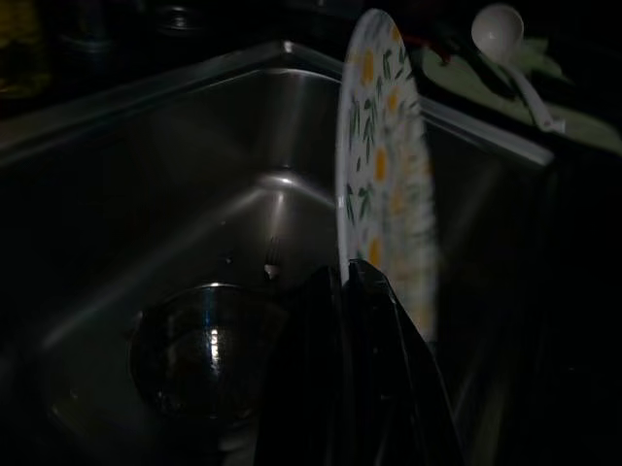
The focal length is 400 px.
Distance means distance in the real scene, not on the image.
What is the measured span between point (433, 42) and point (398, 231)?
46.8 cm

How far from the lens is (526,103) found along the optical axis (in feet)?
1.535

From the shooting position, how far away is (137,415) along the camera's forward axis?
0.346 meters

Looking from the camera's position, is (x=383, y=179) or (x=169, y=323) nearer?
(x=383, y=179)

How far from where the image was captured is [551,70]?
21.97 inches

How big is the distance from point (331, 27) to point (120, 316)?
1.575 ft

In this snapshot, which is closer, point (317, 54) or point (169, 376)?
point (169, 376)

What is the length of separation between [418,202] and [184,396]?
11.43 inches

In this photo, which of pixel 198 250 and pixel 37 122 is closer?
pixel 37 122

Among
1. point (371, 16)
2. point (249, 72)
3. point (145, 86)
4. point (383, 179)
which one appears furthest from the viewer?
point (249, 72)

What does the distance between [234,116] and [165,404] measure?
1.050 ft

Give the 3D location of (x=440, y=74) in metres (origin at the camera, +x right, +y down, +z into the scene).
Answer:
(0.162, -0.197, 0.498)

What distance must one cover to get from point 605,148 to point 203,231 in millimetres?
478

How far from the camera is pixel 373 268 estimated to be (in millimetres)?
101

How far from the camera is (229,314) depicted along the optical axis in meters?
0.440

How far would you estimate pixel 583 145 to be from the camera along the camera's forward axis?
0.430 meters

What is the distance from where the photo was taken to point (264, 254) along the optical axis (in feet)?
1.706

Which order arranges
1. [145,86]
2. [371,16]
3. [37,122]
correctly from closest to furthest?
[371,16] < [37,122] < [145,86]

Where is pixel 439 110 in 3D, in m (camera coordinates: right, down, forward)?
(0.155, -0.146, 0.481)

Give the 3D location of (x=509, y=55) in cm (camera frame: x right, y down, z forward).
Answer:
(28.3, -25.0, 56.5)

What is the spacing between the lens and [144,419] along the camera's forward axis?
1.131 ft

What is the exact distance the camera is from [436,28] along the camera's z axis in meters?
0.583

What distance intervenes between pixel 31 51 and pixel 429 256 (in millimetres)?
321
